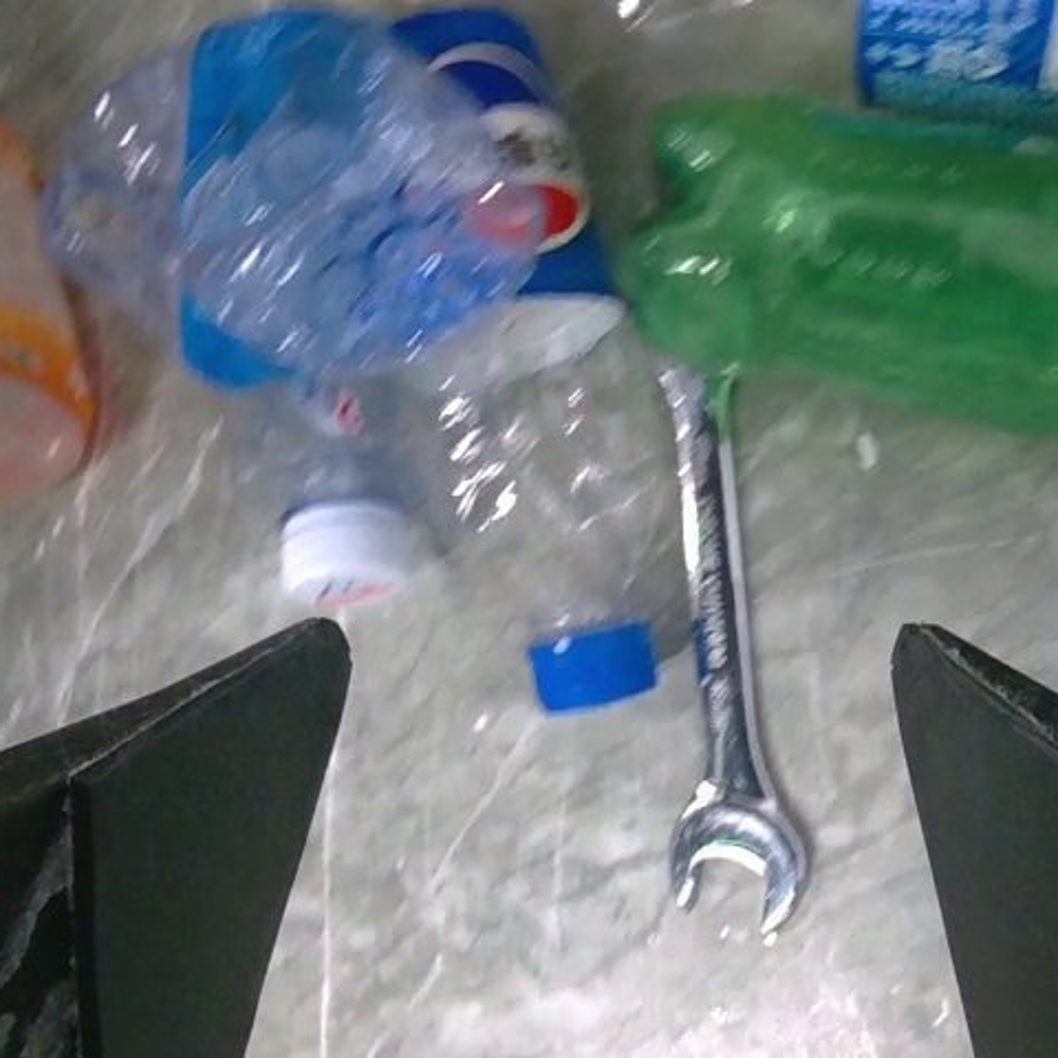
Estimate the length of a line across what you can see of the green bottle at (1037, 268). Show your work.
Actual span ~ 5.7 cm
Endpoints: (1014, 429), (1056, 139)
Apparent span = sqrt((1056 - 1014)**2 + (429 - 139)**2) = 293 px
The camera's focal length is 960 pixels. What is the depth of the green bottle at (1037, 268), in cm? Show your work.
Depth = focal length * actual span / apparent span = 960 * 5.7 / 293 = 18.7 cm
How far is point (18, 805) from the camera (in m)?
0.077
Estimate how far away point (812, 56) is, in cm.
25.1
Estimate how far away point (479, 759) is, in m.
0.267
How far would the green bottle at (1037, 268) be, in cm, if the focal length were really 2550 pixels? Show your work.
Depth = focal length * actual span / apparent span = 2550 * 5.7 / 293 = 49.6 cm
